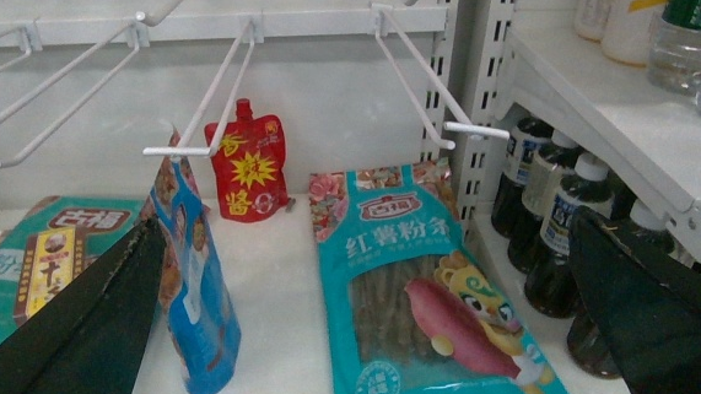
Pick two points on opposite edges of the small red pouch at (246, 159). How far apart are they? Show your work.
Physical size: about 9.4 cm
Edge pixels: (211, 161), (285, 158)
Apparent size = sqrt((285 - 211)^2 + (161 - 158)^2) = 74 px
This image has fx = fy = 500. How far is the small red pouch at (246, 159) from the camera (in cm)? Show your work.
Distance = focal length * physical size / apparent size = 500 * 9.4 / 74 = 63.5 cm
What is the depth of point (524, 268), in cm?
63.9
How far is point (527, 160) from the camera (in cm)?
63.6
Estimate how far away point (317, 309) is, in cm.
54.0
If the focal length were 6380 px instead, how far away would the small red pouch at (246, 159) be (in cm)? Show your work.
Distance = focal length * physical size / apparent size = 6380 * 9.4 / 74 = 810.4 cm
